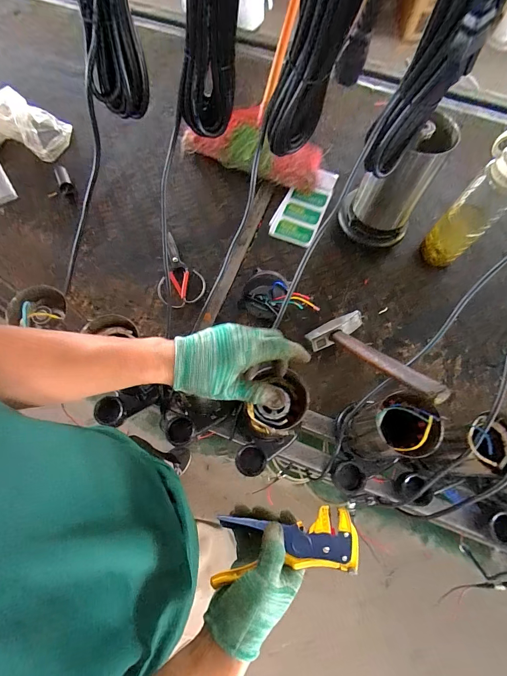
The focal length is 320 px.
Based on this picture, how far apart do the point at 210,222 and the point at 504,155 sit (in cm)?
54.6

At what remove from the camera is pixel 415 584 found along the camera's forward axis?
3.723 ft

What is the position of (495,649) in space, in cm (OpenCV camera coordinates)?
(84.3, 110.0, 104.1)

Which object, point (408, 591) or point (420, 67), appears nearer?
point (420, 67)

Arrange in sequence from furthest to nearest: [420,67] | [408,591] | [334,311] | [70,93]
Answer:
[408,591] > [70,93] > [334,311] > [420,67]

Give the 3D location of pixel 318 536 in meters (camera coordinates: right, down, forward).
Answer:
(0.074, 0.234, 0.348)

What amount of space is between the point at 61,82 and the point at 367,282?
965mm

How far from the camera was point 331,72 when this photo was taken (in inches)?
15.17

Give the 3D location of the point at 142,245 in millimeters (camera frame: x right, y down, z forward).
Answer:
(-257, -199, 738)

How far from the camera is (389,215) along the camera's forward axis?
0.692m

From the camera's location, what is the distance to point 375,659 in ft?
3.456

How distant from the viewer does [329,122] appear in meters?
0.936

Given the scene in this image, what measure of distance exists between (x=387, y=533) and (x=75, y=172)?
5.164 feet

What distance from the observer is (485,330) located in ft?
2.279

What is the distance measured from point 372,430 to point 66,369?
44.1 centimetres

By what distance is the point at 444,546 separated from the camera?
1177 millimetres

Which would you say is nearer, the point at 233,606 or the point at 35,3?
the point at 233,606

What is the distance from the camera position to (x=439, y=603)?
3.651 ft

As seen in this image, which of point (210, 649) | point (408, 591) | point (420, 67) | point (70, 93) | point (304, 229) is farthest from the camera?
point (408, 591)

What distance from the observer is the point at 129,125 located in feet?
2.832

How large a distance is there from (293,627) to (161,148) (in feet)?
5.279

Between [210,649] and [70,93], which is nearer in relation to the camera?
[210,649]

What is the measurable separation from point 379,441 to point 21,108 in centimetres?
104.6
